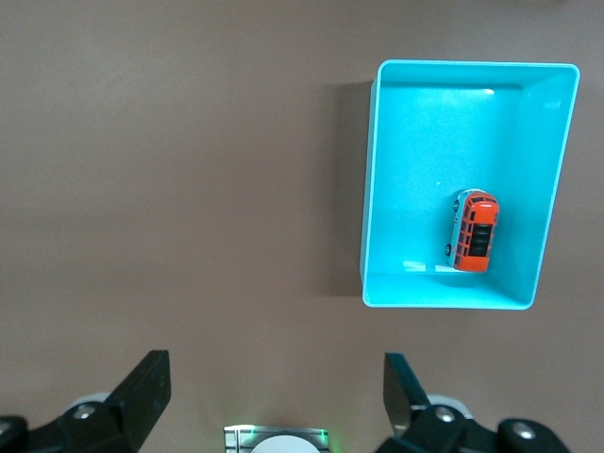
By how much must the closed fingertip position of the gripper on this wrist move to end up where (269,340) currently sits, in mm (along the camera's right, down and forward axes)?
(-50, 137, 475)

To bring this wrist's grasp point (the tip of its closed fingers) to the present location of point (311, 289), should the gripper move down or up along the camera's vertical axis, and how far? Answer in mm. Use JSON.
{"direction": "down", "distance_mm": 43}

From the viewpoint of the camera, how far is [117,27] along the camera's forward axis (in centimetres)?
51.2

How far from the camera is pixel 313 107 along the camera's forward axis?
53.8cm

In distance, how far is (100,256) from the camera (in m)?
0.601

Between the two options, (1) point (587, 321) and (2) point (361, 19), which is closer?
(2) point (361, 19)

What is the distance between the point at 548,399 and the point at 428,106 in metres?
0.579

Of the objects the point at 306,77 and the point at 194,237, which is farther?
the point at 194,237

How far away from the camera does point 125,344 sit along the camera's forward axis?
644 mm

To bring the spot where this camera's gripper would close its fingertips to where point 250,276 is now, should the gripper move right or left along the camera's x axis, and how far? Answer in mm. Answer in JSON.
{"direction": "left", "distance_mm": 79}

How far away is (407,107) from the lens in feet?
1.762

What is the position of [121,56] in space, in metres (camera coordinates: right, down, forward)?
(-0.264, -0.248, 0.522)

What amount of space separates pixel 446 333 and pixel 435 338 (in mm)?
21

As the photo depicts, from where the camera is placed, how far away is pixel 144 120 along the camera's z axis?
1.787 feet

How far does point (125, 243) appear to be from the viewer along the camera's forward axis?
1.950ft

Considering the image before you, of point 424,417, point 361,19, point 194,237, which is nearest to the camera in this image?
point 424,417

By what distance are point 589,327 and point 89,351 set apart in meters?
0.881

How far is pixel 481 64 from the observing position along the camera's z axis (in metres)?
0.432

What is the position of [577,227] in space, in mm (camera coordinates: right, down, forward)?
(439, 0, 581)

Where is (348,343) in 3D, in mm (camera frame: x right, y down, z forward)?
(78, 203, 639)

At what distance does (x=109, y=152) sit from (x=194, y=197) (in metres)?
0.145

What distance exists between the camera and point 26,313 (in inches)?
24.79

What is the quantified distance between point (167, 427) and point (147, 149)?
518mm

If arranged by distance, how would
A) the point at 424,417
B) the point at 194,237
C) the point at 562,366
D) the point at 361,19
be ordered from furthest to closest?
1. the point at 562,366
2. the point at 194,237
3. the point at 361,19
4. the point at 424,417

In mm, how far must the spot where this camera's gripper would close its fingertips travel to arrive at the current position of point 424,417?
75

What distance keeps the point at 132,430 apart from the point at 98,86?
0.556m

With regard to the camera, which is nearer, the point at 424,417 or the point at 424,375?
the point at 424,417
